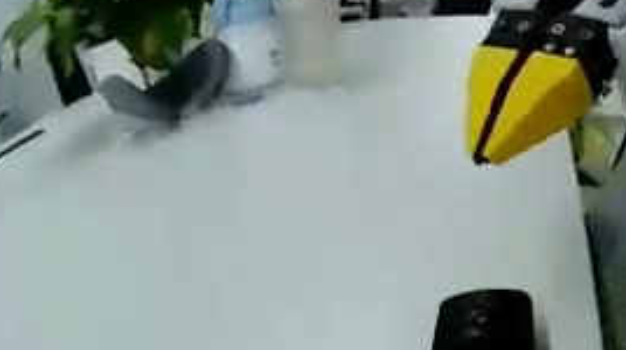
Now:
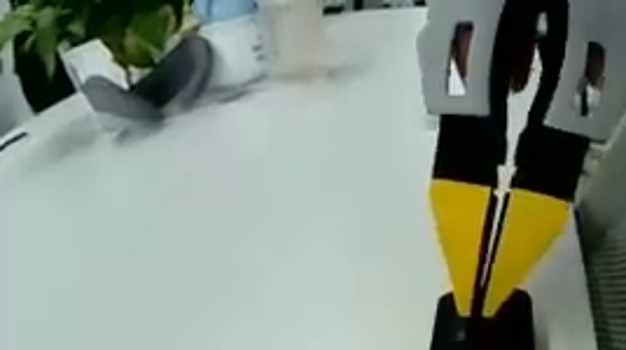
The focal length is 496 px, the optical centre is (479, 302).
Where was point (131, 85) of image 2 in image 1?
[149, 85]
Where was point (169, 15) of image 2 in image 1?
[187, 18]
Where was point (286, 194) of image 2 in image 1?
[299, 198]
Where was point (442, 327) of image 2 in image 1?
[443, 330]
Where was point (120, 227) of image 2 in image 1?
[133, 225]
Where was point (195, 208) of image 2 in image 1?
[208, 209]
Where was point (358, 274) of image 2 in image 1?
[370, 277]
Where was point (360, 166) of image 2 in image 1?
[374, 172]
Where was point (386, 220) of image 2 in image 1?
[399, 226]
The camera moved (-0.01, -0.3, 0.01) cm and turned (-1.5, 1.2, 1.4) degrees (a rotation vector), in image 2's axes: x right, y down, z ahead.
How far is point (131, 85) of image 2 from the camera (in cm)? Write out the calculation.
In image 1: (149, 85)
Lens distortion: too large to triangulate
Depth by eye ≈ 47.3 cm
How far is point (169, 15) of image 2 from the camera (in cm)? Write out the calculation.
In image 1: (187, 18)
Lens distortion: too large to triangulate
Depth by eye ≈ 44.4 cm
